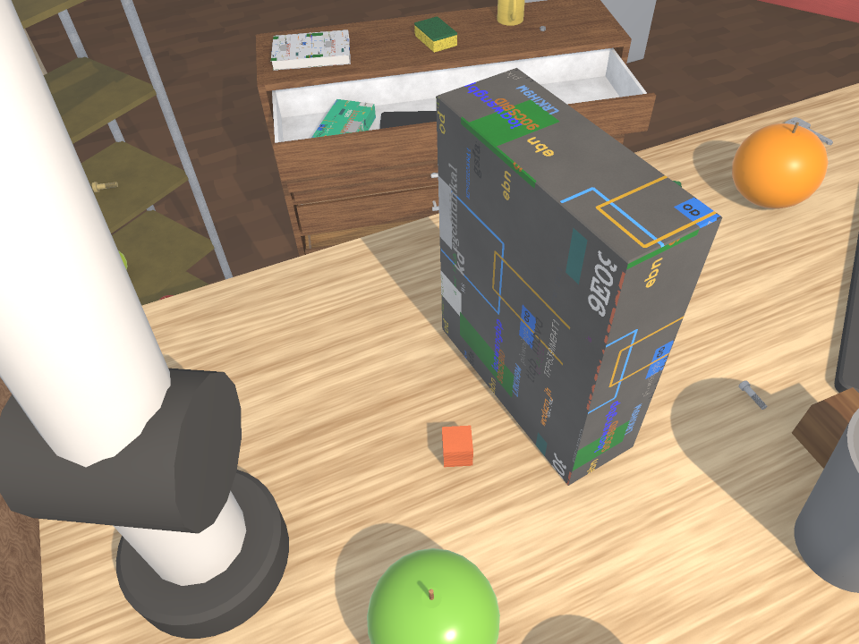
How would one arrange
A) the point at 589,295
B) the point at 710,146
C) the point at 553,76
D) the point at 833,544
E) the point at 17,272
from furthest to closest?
the point at 553,76, the point at 710,146, the point at 833,544, the point at 589,295, the point at 17,272

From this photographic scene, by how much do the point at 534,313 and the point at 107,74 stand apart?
135.8 centimetres

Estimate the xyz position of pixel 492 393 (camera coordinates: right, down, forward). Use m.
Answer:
(0.050, 0.056, 0.528)

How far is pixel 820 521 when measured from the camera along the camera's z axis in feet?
1.32

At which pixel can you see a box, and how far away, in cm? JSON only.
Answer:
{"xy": [561, 265], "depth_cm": 35.8}

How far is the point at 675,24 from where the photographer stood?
2.86 m

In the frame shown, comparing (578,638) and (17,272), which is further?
(578,638)

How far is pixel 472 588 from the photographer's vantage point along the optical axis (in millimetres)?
367

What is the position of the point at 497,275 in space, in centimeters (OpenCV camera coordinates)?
(4.4, -3.0, 43.3)

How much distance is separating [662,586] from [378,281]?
1.113 ft

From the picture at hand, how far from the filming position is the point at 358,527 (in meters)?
0.46

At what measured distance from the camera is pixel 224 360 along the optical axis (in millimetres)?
558

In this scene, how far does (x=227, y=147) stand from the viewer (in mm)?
2373

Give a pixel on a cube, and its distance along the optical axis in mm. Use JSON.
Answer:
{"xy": [457, 446], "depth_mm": 473}

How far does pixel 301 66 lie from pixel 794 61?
81.60 inches

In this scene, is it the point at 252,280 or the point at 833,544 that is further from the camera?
the point at 252,280

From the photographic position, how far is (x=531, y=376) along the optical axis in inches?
17.77

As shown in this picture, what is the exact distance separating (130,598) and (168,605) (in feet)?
0.09

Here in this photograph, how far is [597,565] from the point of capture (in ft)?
1.43
